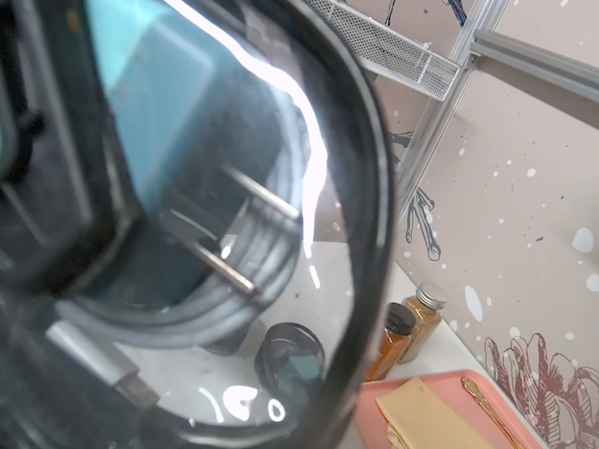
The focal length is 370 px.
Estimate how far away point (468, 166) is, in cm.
71.2
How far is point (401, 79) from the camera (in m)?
0.55
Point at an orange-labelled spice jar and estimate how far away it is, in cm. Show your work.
Pixel: (400, 316)
Edge pixels: (380, 379), (404, 306)
Apparent size = sqrt((404 - 380)^2 + (379 - 306)^2) = 77 px
True size: about 10.0 cm
Depth = focal length * true size / apparent size = 370 * 10.0 / 77 = 48.1 cm
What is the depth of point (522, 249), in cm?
62.8
